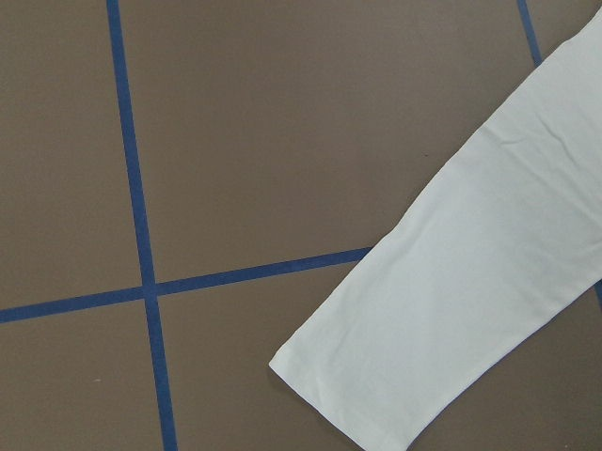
Q: Quick sanity check: the surface at [125, 23] more than 30in out from the camera?
A) Yes
B) No
A: B)
Q: What depth does the camera see the surface at [367, 315] at?
A) 25in
B) 14in
A: B)
Q: distance the surface at [367, 315] and the surface at [31, 413]
A) 6in
B) 10in
C) 2in
D) 4in
A: B)
Q: If I'm looking through this camera, how far away is the surface at [468, 204]?
A) 16in
B) 26in
A: A)
Q: What depth would a depth sensor at the camera report for the surface at [31, 413]?
A) 21in
B) 56in
C) 13in
D) 34in
A: C)
Q: What's the distance to the surface at [569, 433] from the camera position?
A) 15in
B) 22in
A: A)
Q: Distance, the surface at [209, 417] to the surface at [569, 433]?
A) 17in
B) 24in
C) 12in
A: C)
